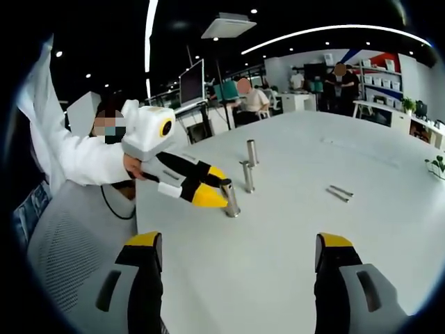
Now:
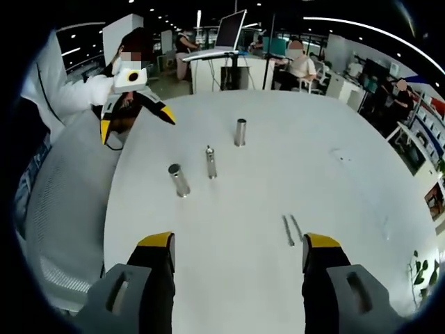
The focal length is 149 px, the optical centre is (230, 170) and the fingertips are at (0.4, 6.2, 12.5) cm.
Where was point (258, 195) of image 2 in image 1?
[296, 186]
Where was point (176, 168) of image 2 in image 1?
[228, 181]
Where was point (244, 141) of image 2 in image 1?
[257, 160]
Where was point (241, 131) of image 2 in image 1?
[253, 152]
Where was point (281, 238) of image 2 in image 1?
[336, 201]
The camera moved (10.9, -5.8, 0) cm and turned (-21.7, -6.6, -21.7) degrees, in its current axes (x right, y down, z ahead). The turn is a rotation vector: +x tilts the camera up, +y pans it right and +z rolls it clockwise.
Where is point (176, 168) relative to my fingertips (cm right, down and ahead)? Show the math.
Same point in image 1: (228, 181)
Lens distortion: small
Corrected for the turn = (228, 181) rotated by (21.7, 6.6, 21.7) degrees = (252, 126)
Shift in x = 252 - 176 = 76 px
Pixels from centre = 252 - 230 = 22 px
Depth = (focal length * move right - pixels from centre * move ahead) / shift = (149 * 10.9 - 22 * 0) / 76 = (1624.1 - 0) / 76 = 1624.1 / 76 = 21.4 cm
Right of the camera ~ -8.1 cm
Down from the camera ~ -0.4 cm
Offset = (right, down, depth) - fingertips = (-8.1, -0.4, 21.4) - (0.4, 6.2, 12.5) = (-8.5, -6.6, 8.9) cm
Between the fingers? no
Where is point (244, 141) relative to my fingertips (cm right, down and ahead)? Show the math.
Same point in image 1: (257, 160)
Lens distortion: small
Corrected for the turn = (257, 160) rotated by (21.7, 6.6, 21.7) degrees = (292, 115)
Shift in x = 292 - 244 = 48 px
Pixels from centre = 292 - 230 = 62 px
Depth = (focal length * move right - pixels from centre * move ahead) / shift = (149 * 10.9 - 62 * 0) / 48 = (1624.1 - 0) / 48 = 1624.1 / 48 = 33.8 cm
Right of the camera = (x - centre x) * depth / focal length = (244 - 230) * 33.8 / 149 = 3.2 cm
Down from the camera = (y - centre y) * depth / focal length = (141 - 170) * 33.8 / 149 = -6.6 cm
Offset = (right, down, depth) - fingertips = (3.2, -6.6, 33.8) - (0.4, 6.2, 12.5) = (2.8, -12.8, 21.3) cm
Between the fingers? no
